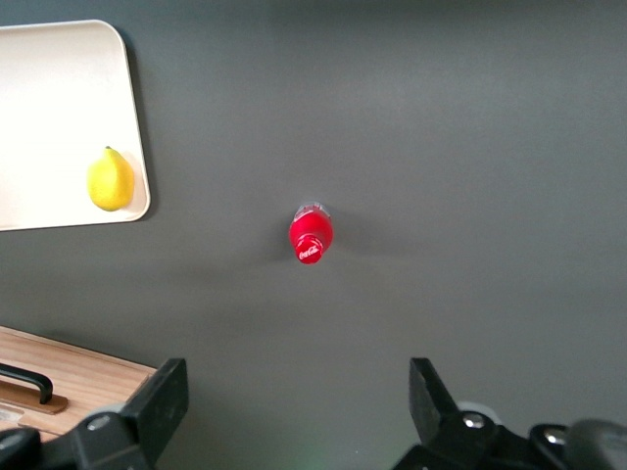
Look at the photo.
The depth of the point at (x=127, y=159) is 526 mm.
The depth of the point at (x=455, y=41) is 493 mm.
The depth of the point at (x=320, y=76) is 504 mm.
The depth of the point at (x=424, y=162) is 527 mm.
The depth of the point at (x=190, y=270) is 564 mm.
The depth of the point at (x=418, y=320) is 580 mm.
